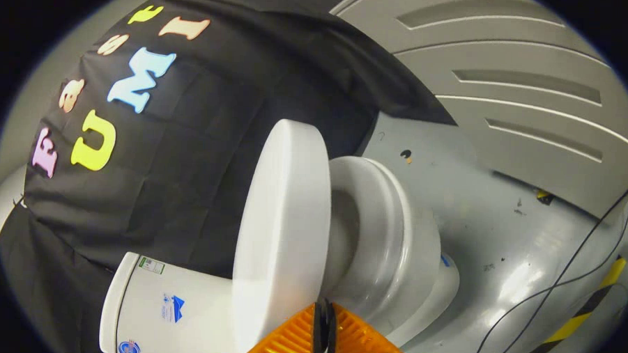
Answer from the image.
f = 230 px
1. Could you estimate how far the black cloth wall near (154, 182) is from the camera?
Maybe 85.7 cm.
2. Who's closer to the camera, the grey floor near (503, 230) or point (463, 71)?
Point (463, 71) sits closer.
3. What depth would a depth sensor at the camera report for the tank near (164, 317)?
Roughly 27.3 cm from the viewpoint.
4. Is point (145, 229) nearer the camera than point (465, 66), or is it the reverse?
The nearer one is point (465, 66).
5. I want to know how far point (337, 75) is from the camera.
100.1 cm, roughly.
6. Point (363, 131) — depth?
Roughly 111.6 cm.
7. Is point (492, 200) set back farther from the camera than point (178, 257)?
No
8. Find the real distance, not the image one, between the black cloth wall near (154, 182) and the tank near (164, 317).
Roughly 78.3 cm in a straight line.
